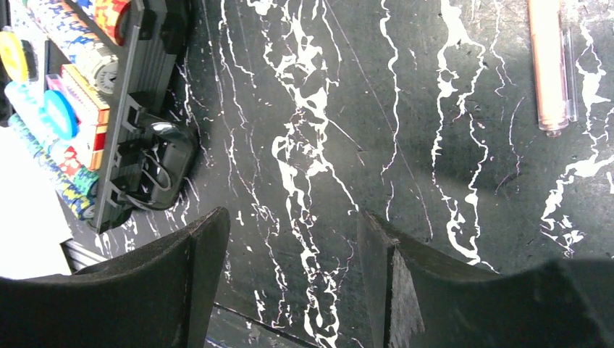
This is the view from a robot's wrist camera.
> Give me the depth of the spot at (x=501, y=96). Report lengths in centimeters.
16.9 centimeters
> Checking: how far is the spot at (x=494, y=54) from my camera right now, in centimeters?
16.5 centimeters
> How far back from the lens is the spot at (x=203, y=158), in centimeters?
32.4 centimeters
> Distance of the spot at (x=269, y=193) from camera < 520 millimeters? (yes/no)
Yes
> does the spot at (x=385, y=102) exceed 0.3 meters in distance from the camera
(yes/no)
No
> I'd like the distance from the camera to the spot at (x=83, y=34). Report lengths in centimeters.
26.6 centimeters
